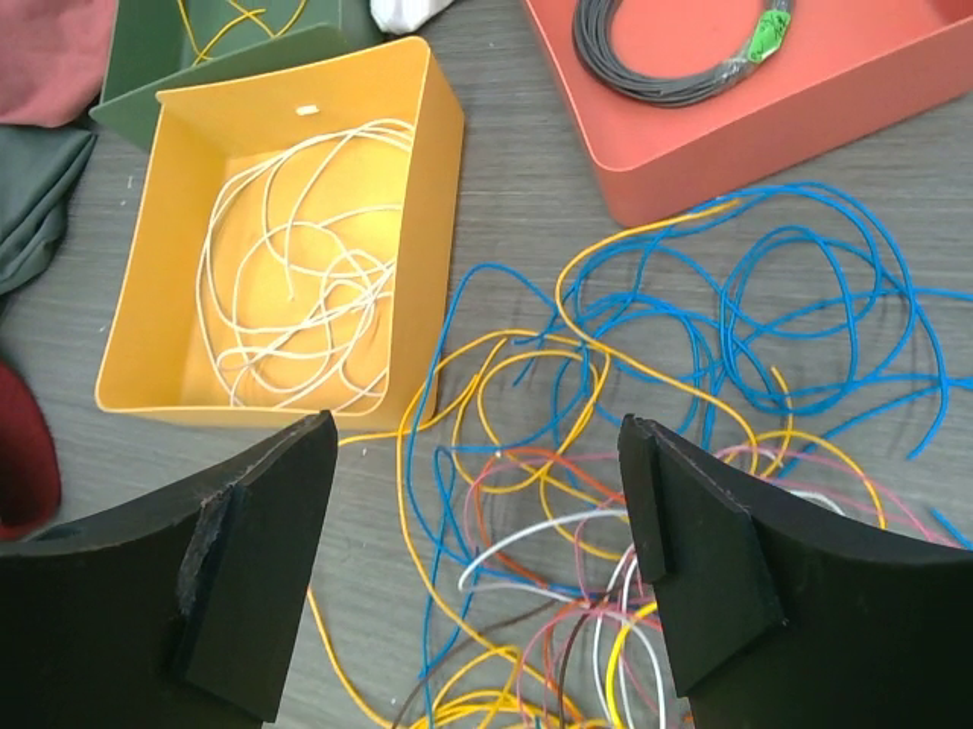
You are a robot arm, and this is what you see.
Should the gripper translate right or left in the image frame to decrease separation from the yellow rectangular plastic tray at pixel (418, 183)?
left
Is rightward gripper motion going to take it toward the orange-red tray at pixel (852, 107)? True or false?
true
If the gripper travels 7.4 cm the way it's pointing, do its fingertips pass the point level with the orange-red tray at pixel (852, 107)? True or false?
false
